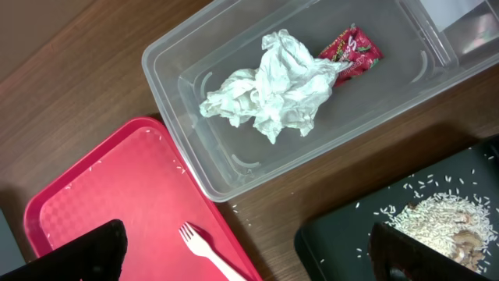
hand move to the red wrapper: right: 12.7 centimeters, then up: 4.5 centimeters, then forward: 25.4 centimeters
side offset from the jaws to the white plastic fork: left: 7.2 centimeters
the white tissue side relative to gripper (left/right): right
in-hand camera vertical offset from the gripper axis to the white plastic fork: down: 20.9 centimeters
